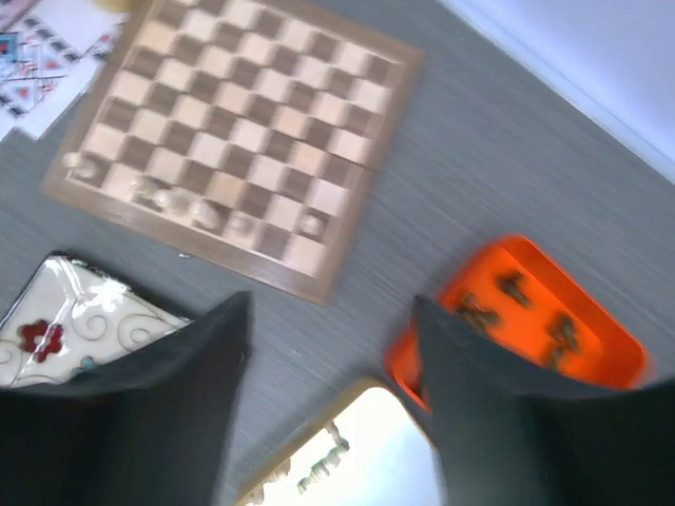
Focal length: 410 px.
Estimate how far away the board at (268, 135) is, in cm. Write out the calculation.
Physical size ≈ 28.3 cm
Edge pixels: (104, 68), (371, 178)
Apparent size = √((371 − 104)² + (178 − 68)²) = 289 px
Depth = focal length × physical size ÷ apparent size = 410 × 28.3 ÷ 289 = 40.1 cm
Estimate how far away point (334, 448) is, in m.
0.396
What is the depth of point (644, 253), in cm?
45.8
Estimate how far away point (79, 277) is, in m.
0.382
